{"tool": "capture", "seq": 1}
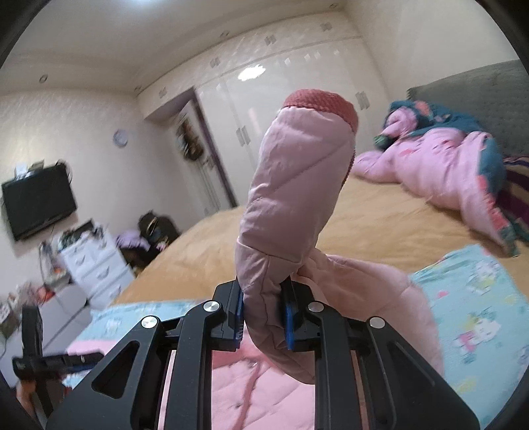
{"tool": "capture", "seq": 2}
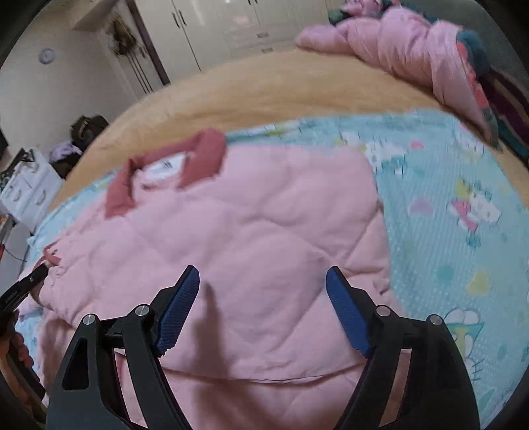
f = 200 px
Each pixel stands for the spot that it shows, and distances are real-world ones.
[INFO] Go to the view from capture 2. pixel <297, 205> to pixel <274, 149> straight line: 13 centimeters
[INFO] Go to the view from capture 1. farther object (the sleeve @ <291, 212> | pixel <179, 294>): Pixel <179, 294>
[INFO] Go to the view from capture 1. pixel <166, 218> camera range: 227 centimeters
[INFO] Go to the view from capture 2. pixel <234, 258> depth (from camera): 14 centimeters
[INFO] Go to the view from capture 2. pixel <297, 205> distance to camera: 15 centimeters
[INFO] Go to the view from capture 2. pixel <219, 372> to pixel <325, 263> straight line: 10 centimeters
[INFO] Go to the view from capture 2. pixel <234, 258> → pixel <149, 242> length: 9 centimeters
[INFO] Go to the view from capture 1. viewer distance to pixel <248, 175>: 257 centimeters
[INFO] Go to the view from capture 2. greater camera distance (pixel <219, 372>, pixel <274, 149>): Pixel <274, 149>
